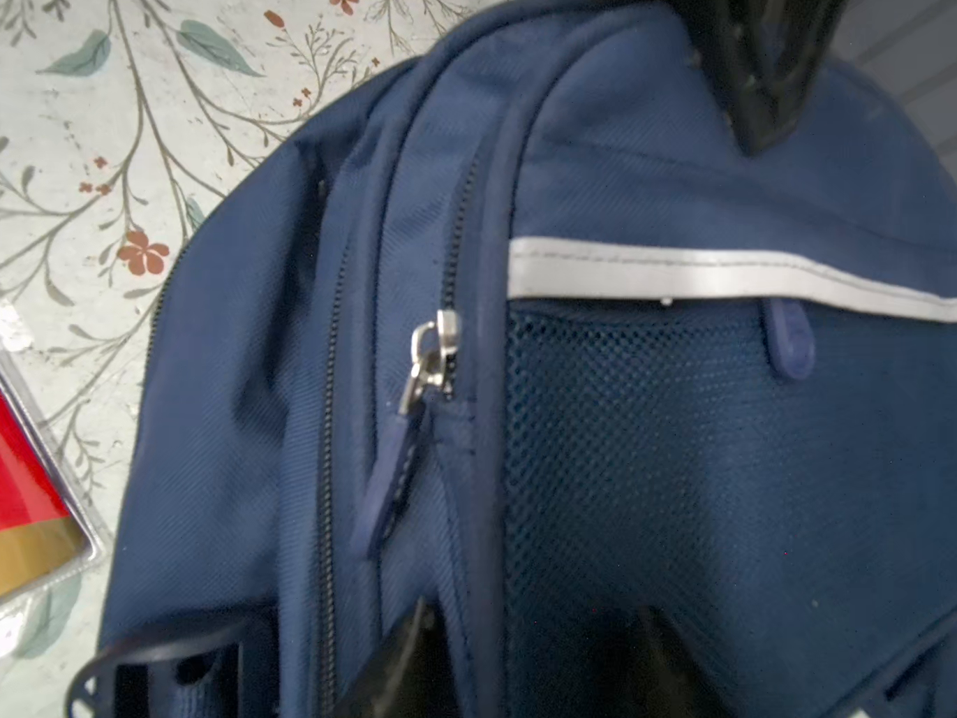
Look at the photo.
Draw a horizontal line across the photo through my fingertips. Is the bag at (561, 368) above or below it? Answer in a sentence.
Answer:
In the photo, the bag at (561, 368) is above the fingertips.
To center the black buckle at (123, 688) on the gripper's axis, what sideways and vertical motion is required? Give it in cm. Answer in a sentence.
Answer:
Move 9.8 cm to the left and 2.8 cm down.
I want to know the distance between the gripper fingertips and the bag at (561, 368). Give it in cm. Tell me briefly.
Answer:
5.2 cm.
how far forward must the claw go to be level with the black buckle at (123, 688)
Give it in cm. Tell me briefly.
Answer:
Estimated 0.7 cm.
